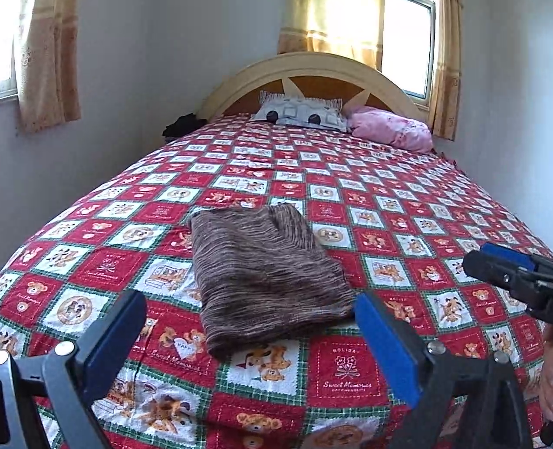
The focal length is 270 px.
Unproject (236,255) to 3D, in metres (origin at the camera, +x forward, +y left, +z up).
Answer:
(0.343, 0.052, -0.040)

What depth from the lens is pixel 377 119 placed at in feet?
5.07

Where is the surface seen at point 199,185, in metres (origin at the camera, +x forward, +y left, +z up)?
(0.655, 0.195, 0.101)

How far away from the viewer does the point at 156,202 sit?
0.55m

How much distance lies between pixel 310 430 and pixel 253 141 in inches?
43.43

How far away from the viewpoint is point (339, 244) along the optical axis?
49.6 centimetres

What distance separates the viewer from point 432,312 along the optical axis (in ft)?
1.14

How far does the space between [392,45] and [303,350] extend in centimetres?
227.1

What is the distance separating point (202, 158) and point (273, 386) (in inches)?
29.98

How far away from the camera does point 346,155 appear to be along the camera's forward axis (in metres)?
1.12

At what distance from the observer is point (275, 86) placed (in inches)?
69.86

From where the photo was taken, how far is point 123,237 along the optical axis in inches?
16.41

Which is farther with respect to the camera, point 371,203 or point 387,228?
point 371,203

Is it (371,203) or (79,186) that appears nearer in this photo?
(371,203)

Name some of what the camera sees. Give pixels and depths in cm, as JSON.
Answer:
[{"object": "grey patterned pillow", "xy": [301, 116], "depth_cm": 159.9}, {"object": "brown striped knit garment", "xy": [264, 276], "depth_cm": 33.3}, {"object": "pink pillow", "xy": [392, 131], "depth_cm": 150.4}, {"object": "arched headboard", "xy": [314, 66], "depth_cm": 168.2}]

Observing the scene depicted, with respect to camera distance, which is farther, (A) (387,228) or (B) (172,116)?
(B) (172,116)

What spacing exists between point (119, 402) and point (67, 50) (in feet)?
4.91

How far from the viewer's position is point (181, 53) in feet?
5.50
